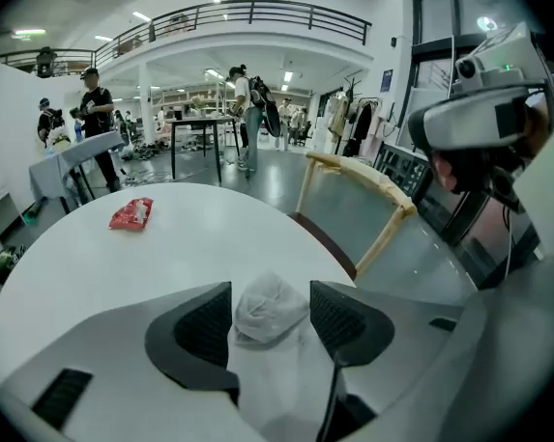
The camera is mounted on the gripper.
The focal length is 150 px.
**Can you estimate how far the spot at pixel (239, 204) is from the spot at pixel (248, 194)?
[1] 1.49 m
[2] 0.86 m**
1

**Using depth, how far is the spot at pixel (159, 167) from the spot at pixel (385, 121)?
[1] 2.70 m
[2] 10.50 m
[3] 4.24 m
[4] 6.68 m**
3

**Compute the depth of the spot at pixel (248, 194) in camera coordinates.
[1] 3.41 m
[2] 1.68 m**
2

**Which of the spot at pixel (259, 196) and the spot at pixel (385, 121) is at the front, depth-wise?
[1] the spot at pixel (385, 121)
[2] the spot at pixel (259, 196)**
2

